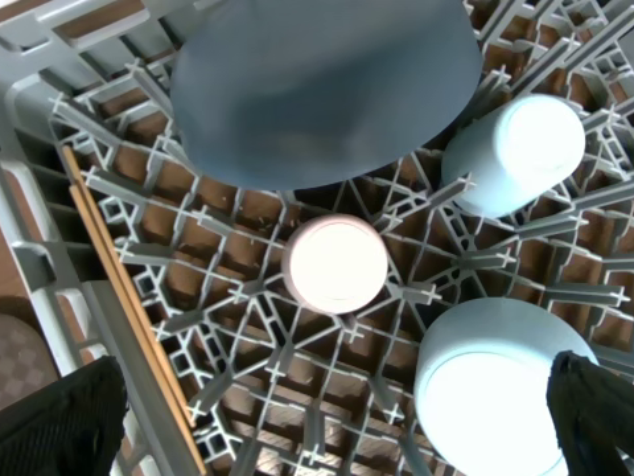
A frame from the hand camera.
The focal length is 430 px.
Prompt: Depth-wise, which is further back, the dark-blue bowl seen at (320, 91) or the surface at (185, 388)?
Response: the surface at (185, 388)

